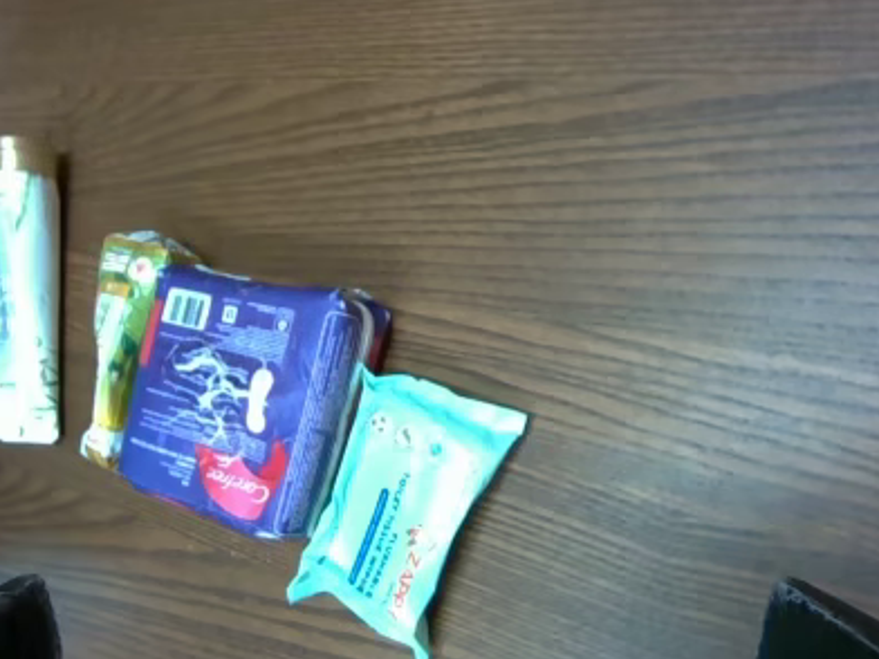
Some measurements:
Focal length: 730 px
Of the two candidates, the purple Carefree pack and the barcode, the one nearest the TCP is the purple Carefree pack.
Relative to the end effector, the pale green plastic pouch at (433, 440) falls on the right.
The remaining forward travel before the fingers are even with the pale green plastic pouch is 8.7 inches.
